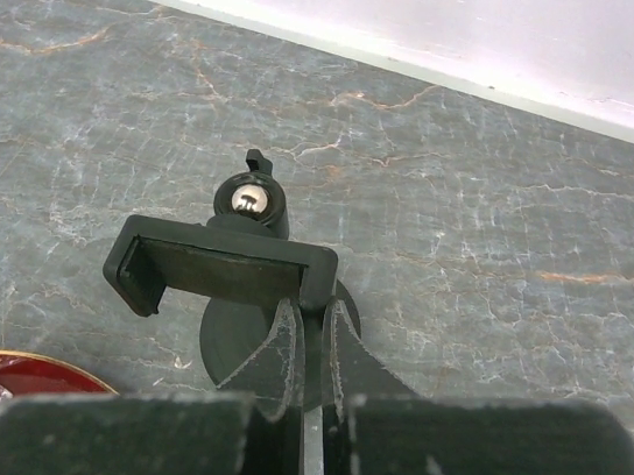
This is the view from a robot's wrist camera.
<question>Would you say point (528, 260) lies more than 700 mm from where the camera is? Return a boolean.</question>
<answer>false</answer>
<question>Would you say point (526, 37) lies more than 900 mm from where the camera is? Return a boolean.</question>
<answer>false</answer>
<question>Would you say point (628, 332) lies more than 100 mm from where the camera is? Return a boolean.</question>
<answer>true</answer>
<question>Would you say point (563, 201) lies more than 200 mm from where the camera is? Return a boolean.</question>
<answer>true</answer>
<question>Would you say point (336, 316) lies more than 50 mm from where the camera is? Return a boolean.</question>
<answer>true</answer>
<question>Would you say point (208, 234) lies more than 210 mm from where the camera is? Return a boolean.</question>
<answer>false</answer>
